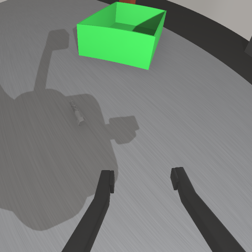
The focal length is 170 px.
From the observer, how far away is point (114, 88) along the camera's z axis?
0.244m

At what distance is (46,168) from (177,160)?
0.142 meters

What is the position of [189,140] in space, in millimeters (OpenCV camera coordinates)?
(79, 18, 201)

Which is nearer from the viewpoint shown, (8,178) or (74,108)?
(8,178)

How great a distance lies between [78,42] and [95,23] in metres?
0.073

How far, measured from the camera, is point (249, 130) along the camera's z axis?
224 mm

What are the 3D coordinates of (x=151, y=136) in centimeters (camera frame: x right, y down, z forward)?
(2.9, 1.2, 20.0)

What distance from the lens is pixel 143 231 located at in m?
0.136

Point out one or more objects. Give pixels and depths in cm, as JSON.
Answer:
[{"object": "bin", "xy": [120, 39], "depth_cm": 25.1}]

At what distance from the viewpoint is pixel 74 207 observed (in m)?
0.143

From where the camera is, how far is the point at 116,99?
0.761 feet

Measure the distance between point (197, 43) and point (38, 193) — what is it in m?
2.831

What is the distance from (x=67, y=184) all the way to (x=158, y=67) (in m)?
0.239

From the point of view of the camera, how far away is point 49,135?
0.614 feet

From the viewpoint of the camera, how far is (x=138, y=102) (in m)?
0.232

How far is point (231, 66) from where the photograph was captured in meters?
2.015
